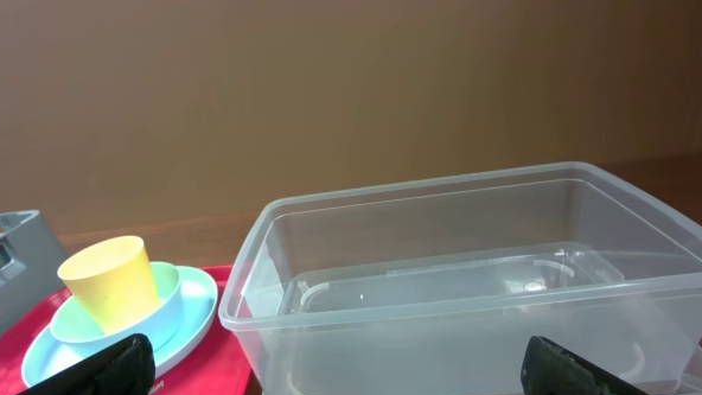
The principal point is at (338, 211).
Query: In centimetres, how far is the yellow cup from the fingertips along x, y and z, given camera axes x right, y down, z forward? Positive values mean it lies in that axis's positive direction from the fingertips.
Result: [-20.3, 1.9, 23.9]
